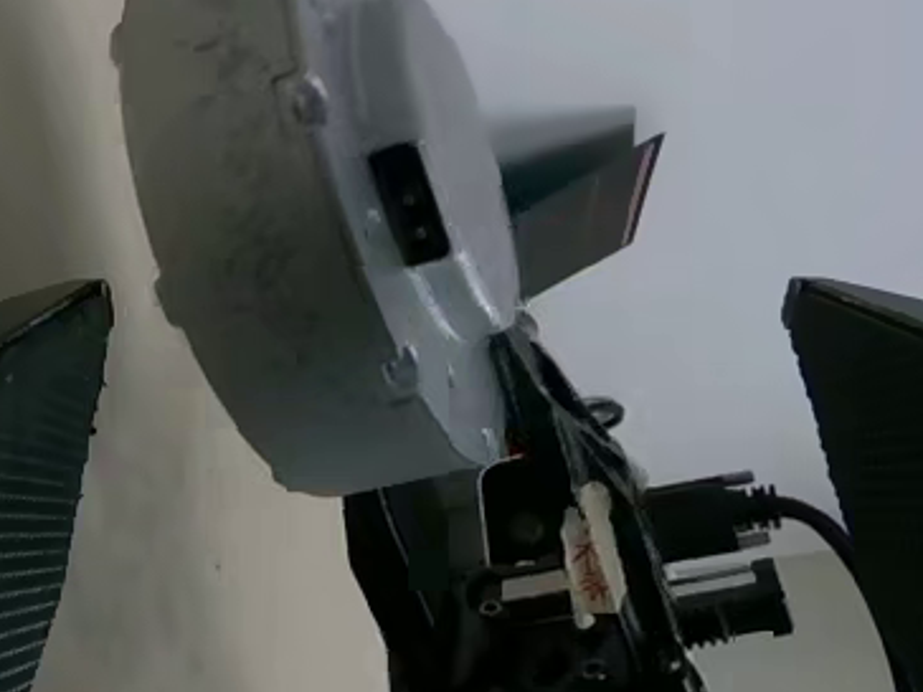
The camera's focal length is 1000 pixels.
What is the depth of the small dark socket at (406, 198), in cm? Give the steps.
Physical size ≈ 1.3 cm
Opposite edges: (390, 148), (428, 261)
Size in pixels = √((428 - 390)² + (261 - 148)²) = 119 px
Distance from the camera = focal length · physical size / size in pixels = 1000 · 1.3 / 119 = 10.9 cm
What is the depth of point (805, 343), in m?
0.103
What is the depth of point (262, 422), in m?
0.108
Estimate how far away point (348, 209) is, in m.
0.098
